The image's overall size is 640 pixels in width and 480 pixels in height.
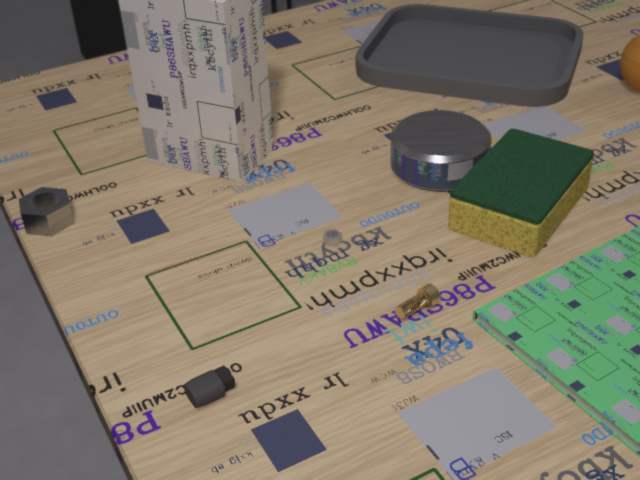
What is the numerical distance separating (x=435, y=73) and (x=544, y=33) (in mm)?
156

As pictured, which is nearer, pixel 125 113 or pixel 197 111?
pixel 197 111

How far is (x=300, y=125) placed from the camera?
33.08 inches

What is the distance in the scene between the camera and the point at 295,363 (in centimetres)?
58.7

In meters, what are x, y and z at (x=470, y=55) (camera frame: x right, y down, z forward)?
(0.159, -0.195, 0.940)

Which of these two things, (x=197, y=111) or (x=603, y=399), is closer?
(x=603, y=399)

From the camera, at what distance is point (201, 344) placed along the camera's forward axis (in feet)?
1.986

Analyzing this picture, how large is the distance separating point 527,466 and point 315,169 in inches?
13.76

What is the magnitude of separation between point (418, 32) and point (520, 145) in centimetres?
31.2

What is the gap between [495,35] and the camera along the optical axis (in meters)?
0.978

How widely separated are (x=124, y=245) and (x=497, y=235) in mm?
289

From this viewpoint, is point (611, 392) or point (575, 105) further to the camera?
point (575, 105)

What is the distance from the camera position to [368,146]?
2.641 feet

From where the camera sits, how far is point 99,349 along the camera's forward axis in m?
0.605

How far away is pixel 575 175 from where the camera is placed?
0.689 metres

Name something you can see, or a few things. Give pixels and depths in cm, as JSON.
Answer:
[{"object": "bolt", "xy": [419, 301], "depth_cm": 61.6}, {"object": "nut", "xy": [46, 211], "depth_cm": 70.4}]

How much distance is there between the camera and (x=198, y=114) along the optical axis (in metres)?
0.740

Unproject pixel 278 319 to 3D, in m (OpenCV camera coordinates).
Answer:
(-0.029, 0.056, 0.623)
